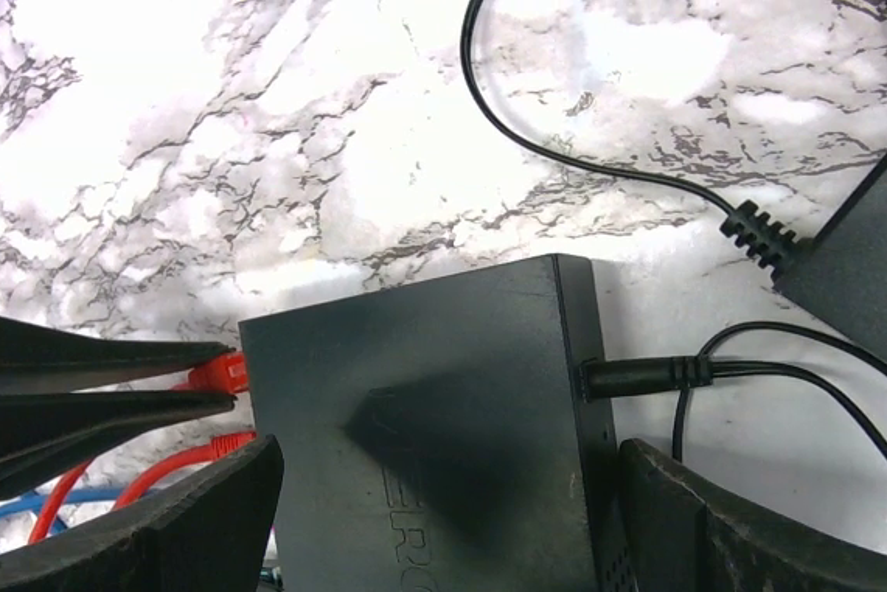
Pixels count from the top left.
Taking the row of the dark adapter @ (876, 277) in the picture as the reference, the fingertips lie below it.
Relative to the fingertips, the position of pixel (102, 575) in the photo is lower.
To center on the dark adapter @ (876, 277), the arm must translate right.
